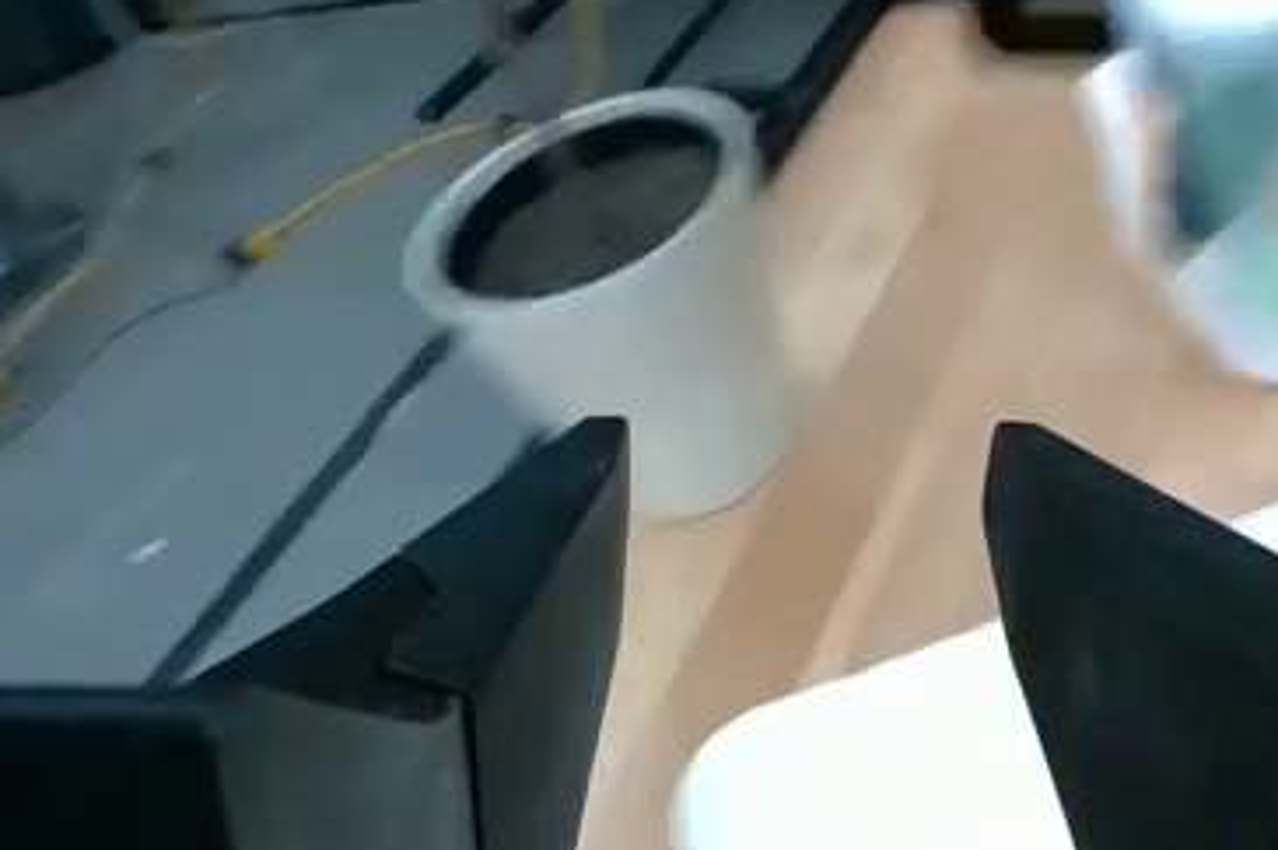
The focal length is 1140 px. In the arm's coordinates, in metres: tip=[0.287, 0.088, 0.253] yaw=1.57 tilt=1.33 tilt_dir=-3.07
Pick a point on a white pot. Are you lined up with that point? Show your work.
White pot: at (649, 348)
Where the gripper would land if lowered vertically: below the image
Gap right in the image ≈ -0.080 m
Gap up in the image ≈ 0.240 m
Image right, in the arm's axes = (cos(yaw), sin(yaw)) = (cos(1.57), sin(1.57)) = (0.001, 1.000)
Image up, in the arm's axes = (-sin(yaw), cos(yaw)) = (-1.000, 0.001)
Move = gap right × image right + gap up × image up = -0.080 × (0.001, 1.000) + 0.240 × (-1.000, 0.001) = (-0.240, -0.080) m
Target = tip + move = (0.287, 0.088) + (-0.240, -0.080) = (0.047, 0.008) m
Length of the move = √((-0.240)² + (-0.080)²) = 0.253 m
Lined up (within 0.02 m)? 0.253 ≥ 0.02, so no
